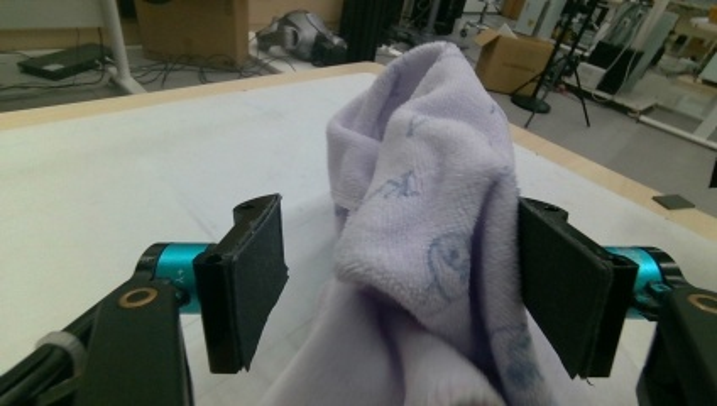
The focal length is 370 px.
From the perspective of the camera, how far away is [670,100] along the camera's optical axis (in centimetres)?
307.3

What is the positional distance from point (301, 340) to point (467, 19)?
4624mm

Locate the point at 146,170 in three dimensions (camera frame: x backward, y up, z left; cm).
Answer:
(-25.8, 2.3, 15.0)

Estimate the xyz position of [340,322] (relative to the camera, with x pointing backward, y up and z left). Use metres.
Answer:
(-0.094, -0.031, 0.005)

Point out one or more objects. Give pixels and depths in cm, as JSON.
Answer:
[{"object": "towel", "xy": [423, 170], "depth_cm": 10.2}]

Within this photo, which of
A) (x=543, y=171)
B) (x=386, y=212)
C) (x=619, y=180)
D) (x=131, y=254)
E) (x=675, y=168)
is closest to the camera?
(x=386, y=212)

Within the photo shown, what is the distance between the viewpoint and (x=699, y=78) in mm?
3261

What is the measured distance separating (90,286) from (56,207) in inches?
2.82

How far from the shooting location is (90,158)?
0.847 feet

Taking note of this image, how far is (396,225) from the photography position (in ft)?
0.307

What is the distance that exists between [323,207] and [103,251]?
5.16 inches

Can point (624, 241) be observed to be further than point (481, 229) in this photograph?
Yes

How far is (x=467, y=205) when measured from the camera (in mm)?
96

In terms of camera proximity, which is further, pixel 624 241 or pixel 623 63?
pixel 623 63

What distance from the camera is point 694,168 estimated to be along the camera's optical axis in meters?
2.146

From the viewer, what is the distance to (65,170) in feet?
0.797

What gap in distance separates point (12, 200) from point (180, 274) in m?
0.218

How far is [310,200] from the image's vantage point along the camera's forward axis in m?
0.263
